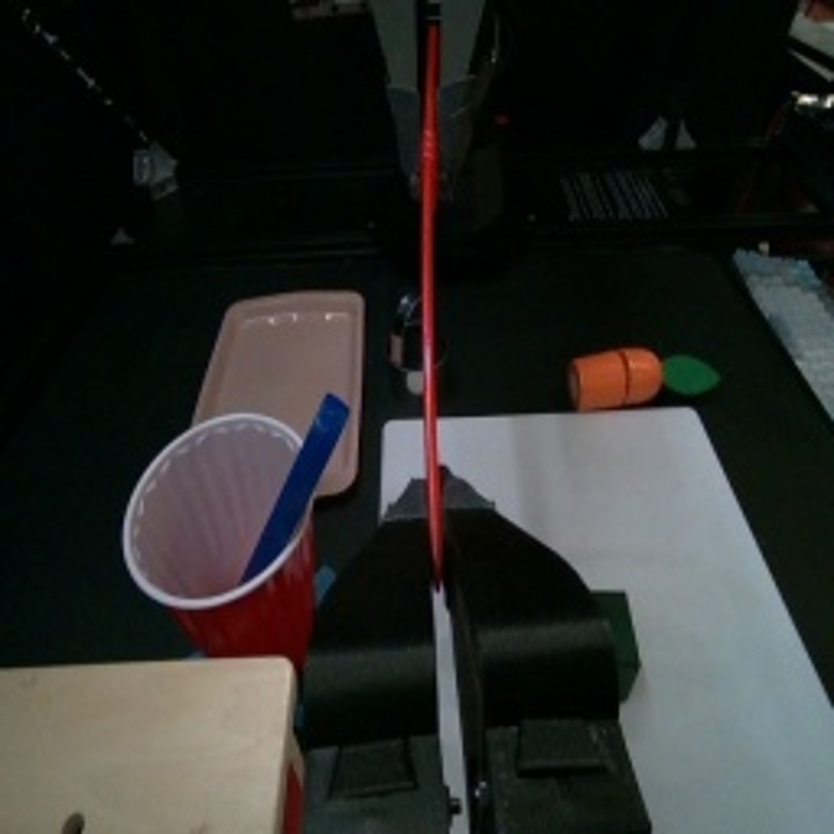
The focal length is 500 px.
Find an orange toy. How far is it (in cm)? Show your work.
Pixel: (614, 376)
Opposite edges: (572, 385), (662, 372)
Apparent size = sqrt((662 - 572)^2 + (385 - 372)^2) = 91 px
True size: about 7.2 cm
Distance from the camera = focal length * true size / apparent size = 500 * 7.2 / 91 = 39.6 cm
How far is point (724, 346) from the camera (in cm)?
44.7
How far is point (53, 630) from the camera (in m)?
0.310
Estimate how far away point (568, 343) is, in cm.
45.7
